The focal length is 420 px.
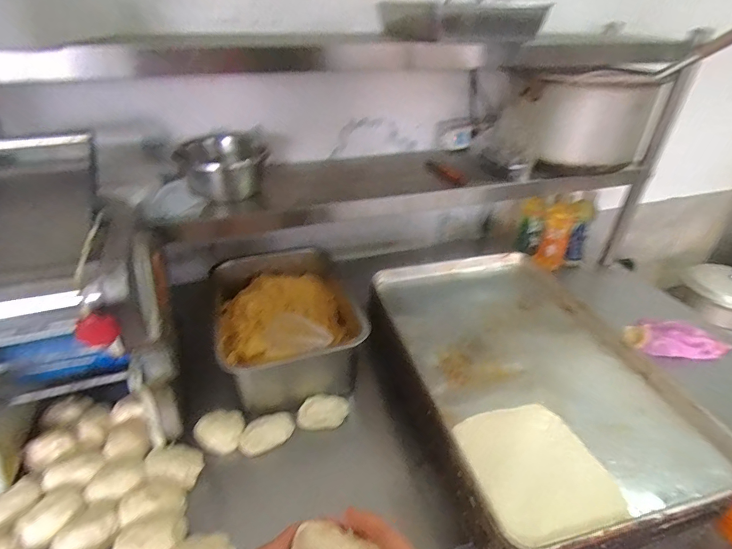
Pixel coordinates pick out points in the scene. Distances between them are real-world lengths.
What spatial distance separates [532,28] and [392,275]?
0.551m

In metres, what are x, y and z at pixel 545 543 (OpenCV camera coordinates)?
(0.206, 0.309, 0.481)

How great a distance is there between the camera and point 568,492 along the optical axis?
54.2 cm

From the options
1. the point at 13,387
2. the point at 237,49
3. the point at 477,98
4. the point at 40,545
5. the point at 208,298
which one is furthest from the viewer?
the point at 477,98

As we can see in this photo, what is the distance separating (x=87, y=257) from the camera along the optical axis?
52.6 cm

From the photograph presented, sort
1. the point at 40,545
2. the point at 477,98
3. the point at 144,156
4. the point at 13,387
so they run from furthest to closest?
the point at 477,98 → the point at 144,156 → the point at 13,387 → the point at 40,545

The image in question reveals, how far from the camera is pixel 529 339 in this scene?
79.9 cm

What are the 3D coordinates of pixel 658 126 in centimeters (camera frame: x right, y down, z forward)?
(71.0, -36.1, 101.6)

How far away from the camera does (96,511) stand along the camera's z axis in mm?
594

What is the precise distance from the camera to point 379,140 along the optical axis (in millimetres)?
1107

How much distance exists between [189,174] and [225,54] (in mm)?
224

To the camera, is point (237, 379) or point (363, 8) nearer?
point (237, 379)

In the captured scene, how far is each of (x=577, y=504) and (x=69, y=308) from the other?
2.265ft

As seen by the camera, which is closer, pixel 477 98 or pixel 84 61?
pixel 84 61

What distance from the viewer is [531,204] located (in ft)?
3.829

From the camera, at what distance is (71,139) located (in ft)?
2.126

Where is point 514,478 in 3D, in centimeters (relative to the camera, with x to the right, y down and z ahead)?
(19.8, 27.1, 55.7)

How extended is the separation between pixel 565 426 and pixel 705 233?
170.4 cm

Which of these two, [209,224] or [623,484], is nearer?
[623,484]

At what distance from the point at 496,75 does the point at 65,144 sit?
0.950m

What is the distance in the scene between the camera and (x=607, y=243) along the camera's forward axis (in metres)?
1.206

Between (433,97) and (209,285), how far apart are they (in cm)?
73.9

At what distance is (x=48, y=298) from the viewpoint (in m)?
0.523
